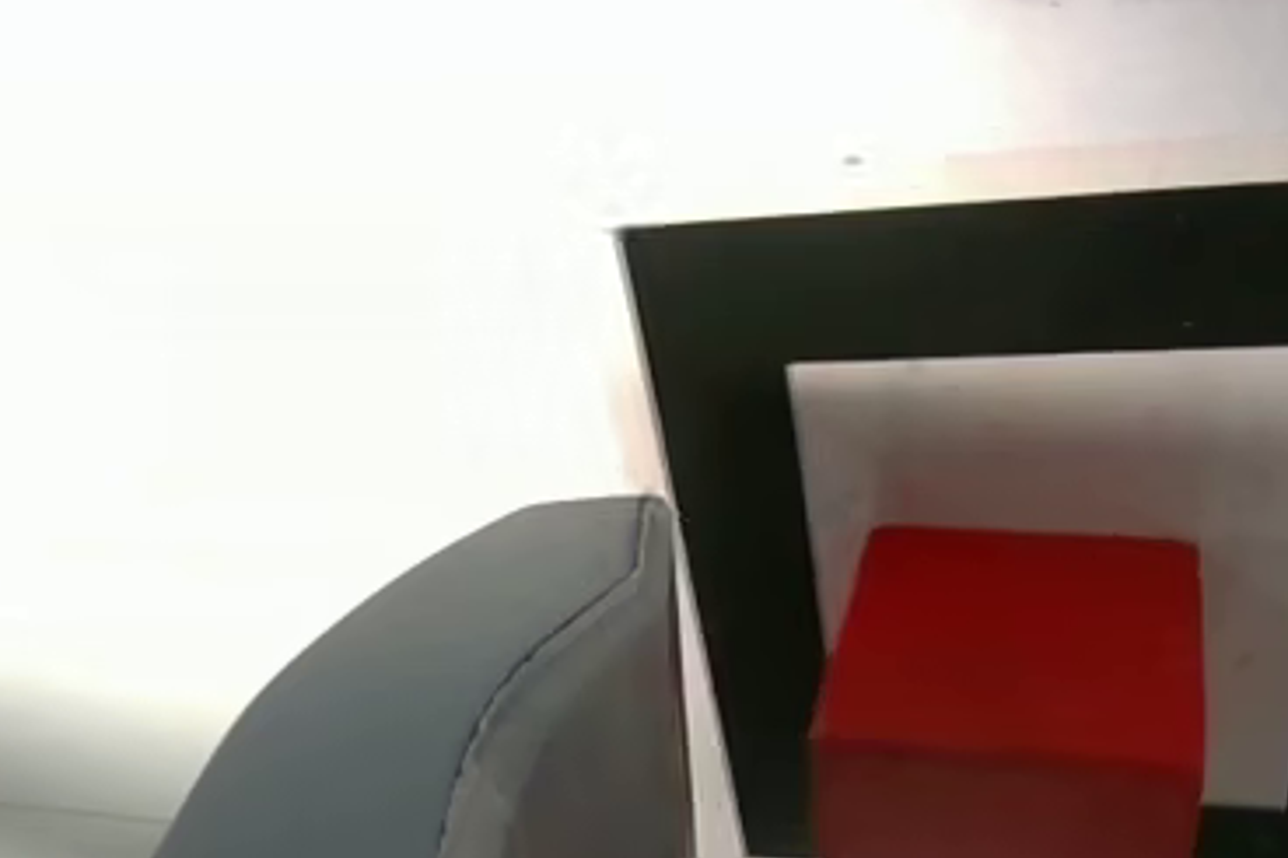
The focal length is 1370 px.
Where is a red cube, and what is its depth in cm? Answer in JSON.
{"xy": [1009, 688], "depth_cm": 14.9}
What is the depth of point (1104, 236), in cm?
14.4
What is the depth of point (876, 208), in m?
0.149
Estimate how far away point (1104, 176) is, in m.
0.140
